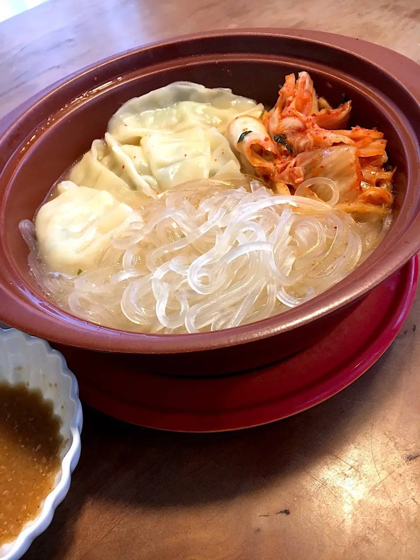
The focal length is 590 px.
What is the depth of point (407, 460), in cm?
21.0
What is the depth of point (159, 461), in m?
0.219
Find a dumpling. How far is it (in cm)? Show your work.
Pixel: (178, 111)
Edge pixels: (109, 122), (261, 104)
Apparent size = sqrt((261 - 109)^2 + (122 - 104)^2) = 153 px
Real size: about 8.0 cm
Depth = focal length * real size / apparent size = 590 * 8.0 / 153 = 30.8 cm
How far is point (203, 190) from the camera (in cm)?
27.9
